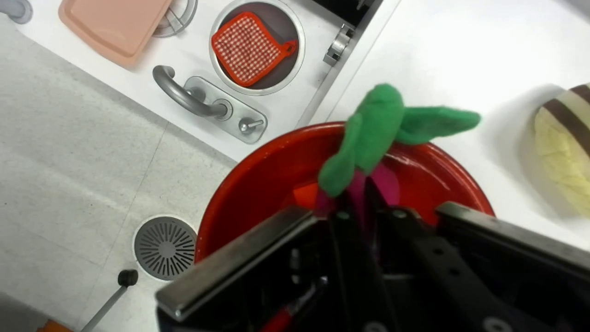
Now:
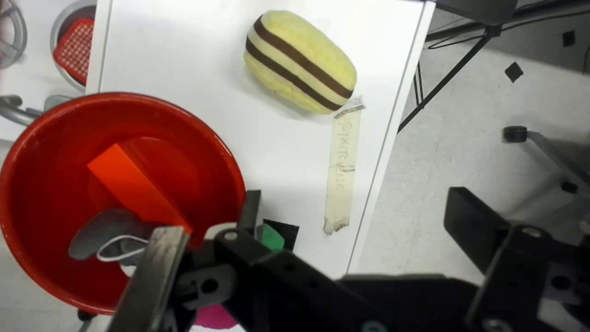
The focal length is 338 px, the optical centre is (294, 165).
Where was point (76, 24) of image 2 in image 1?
[241, 16]
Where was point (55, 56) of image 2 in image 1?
[212, 40]
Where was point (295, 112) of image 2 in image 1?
[546, 205]
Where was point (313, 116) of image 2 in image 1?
[567, 216]
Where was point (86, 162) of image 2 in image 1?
[294, 186]
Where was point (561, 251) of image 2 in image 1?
on the gripper
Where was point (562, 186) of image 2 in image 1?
out of view
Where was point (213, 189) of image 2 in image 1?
hidden
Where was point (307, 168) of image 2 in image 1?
hidden
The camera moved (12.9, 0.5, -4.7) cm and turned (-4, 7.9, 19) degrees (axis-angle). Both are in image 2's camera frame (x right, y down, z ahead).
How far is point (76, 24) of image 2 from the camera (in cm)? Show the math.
Match in image 1: (241, 16)
Lens distortion: small
Corrected for the turn = (241, 16) rotated by (4, -7.9, -19) degrees = (136, 16)
Shift in x = 136 - 76 = 60 px
Pixels from centre = 136 - 294 = -158 px
Depth = (focal length · move right - pixels from centre · move ahead) / shift = (338 · 12.9 - (-158) · (-4.7)) / 60 = (4360.2 - 742.6) / 60 = 3617.6 / 60 = 60.3 cm
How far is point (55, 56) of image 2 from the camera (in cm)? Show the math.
Match in image 1: (212, 40)
Lens distortion: small
Corrected for the turn = (212, 40) rotated by (4, -7.9, -19) degrees = (114, 50)
Shift in x = 114 - 55 = 59 px
Pixels from centre = 114 - 294 = -180 px
Depth = (focal length · move right - pixels from centre · move ahead) / shift = (338 · 12.9 - (-180) · (-4.7)) / 59 = (4360.2 - 846) / 59 = 3514.2 / 59 = 59.6 cm
